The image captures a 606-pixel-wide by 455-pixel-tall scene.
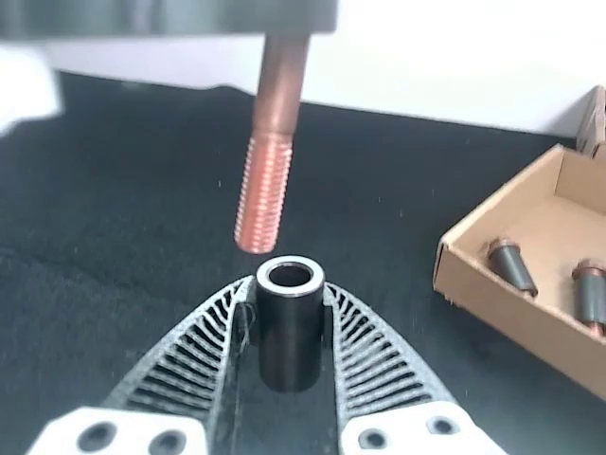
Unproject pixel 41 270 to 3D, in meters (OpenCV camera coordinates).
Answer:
(-0.195, 0.037, 0.326)

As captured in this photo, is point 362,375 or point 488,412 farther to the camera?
point 488,412

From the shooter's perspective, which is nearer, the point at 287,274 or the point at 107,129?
the point at 287,274

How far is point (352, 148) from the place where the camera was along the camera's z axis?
0.437 metres

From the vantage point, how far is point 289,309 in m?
0.116

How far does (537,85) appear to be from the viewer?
39.9 cm

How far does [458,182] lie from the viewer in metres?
0.377

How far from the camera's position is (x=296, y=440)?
0.226 metres

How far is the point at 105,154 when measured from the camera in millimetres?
454

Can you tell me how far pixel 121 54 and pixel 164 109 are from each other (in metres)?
0.149

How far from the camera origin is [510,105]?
419 millimetres

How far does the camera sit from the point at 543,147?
0.408 metres

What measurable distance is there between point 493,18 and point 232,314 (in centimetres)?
38.4

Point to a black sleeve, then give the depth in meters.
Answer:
(291, 332), 0.119 meters

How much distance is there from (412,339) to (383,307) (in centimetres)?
2.9

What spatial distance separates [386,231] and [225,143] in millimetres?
205

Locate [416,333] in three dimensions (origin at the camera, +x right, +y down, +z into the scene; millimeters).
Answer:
(73, 69, 267)

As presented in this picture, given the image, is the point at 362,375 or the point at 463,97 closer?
the point at 362,375
